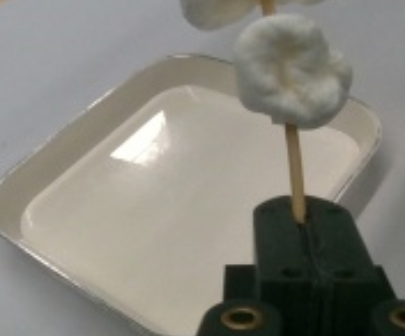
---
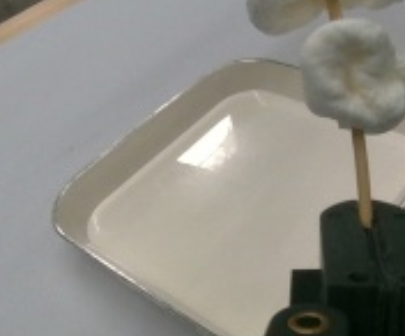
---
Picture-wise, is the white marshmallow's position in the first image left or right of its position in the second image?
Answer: left
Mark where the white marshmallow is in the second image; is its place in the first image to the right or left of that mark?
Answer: left
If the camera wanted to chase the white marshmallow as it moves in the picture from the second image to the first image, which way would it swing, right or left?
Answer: left
